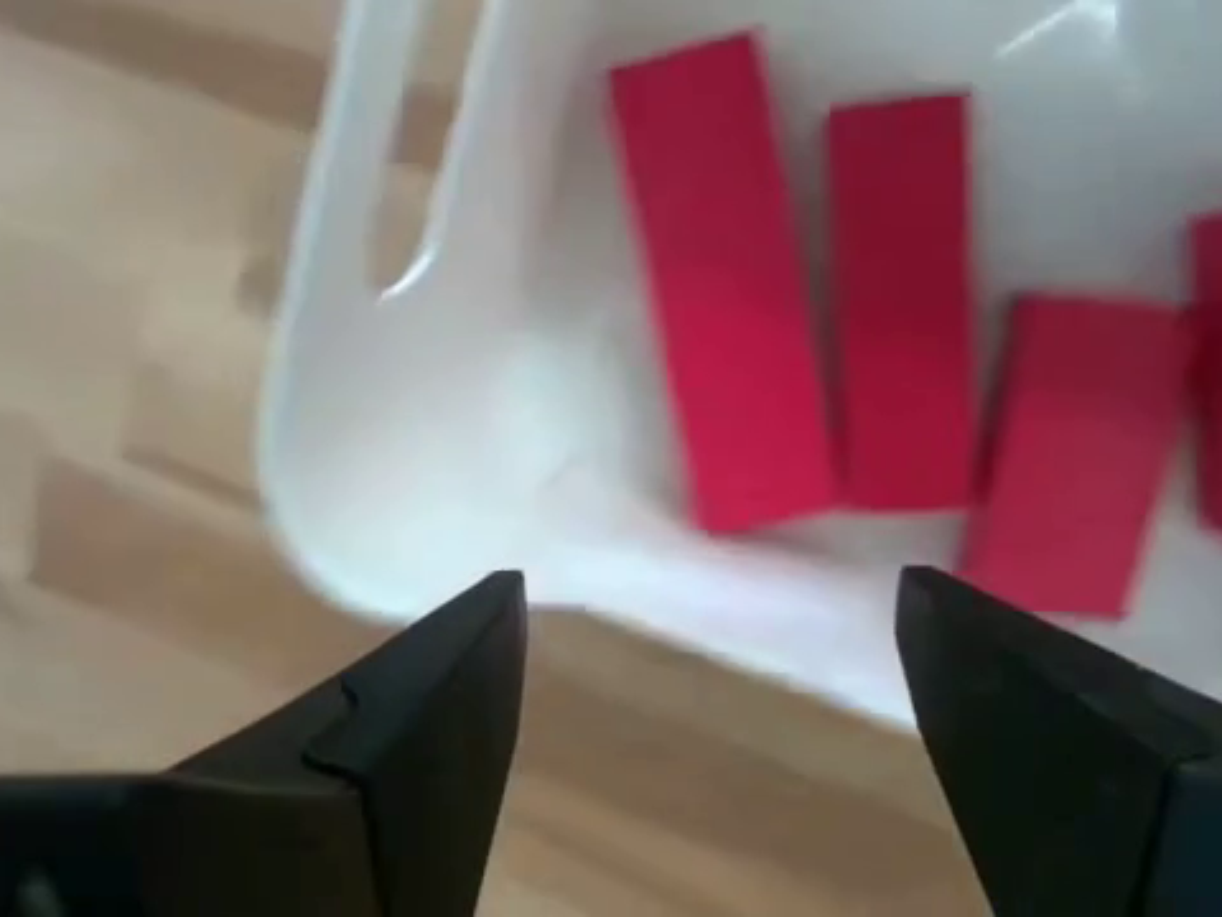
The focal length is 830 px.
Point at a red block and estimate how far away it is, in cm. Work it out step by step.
Location: (709, 189)
Opposite edges: (656, 300), (803, 270)
Size in pixels = sqrt((803 - 656)^2 + (300 - 270)^2) = 150 px
Physical size: about 2.8 cm
Distance from the camera = focal length * physical size / size in pixels = 830 * 2.8 / 150 = 15.5 cm
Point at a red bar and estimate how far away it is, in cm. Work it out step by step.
Location: (899, 141)
Opposite edges: (897, 102), (907, 509)
Size in pixels = sqrt((907 - 897)^2 + (509 - 102)^2) = 407 px
Physical size: about 7.5 cm
Distance from the camera = focal length * physical size / size in pixels = 830 * 7.5 / 407 = 15.3 cm
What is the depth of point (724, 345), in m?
0.159
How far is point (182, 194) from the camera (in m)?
0.191
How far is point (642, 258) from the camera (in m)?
0.158
